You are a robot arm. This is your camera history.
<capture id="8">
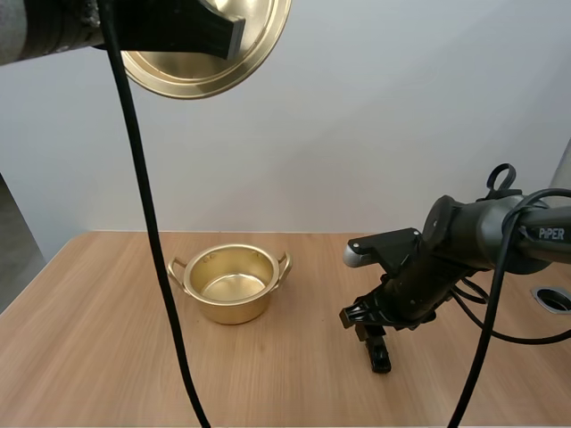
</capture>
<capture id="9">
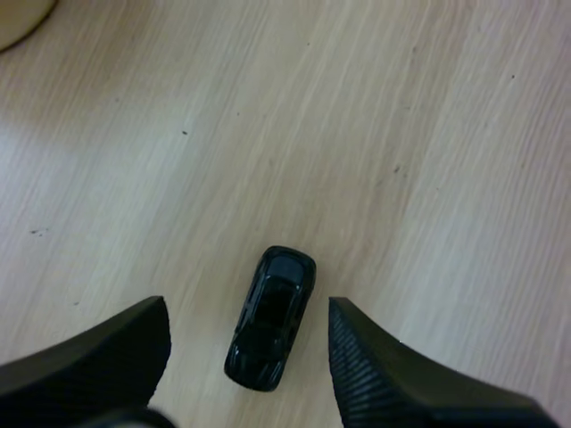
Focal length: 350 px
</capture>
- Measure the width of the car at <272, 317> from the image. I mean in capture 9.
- about 2.7 cm
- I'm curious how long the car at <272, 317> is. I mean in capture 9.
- about 6.5 cm
